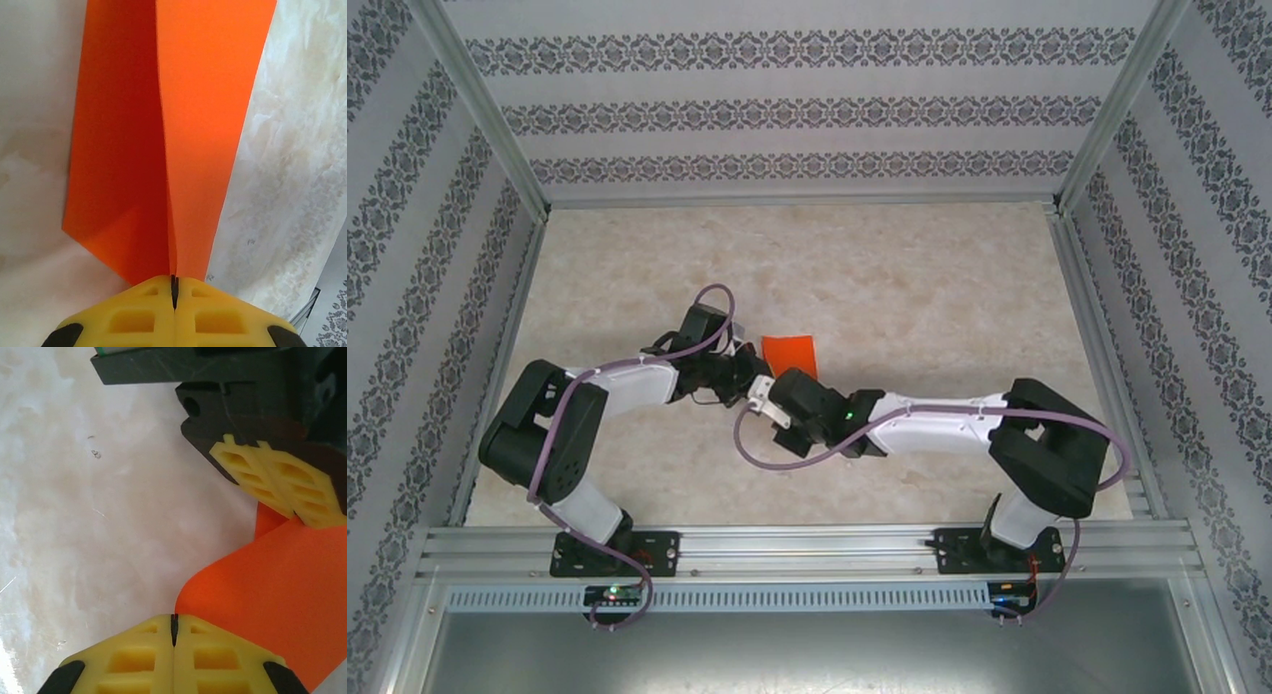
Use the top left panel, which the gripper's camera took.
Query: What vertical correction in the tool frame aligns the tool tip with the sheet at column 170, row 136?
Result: Jog 40 mm up.
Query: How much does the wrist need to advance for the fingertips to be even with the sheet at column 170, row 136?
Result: The sheet at column 170, row 136: 36 mm.
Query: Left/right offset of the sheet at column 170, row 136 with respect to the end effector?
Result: Close to 2 mm to the left.
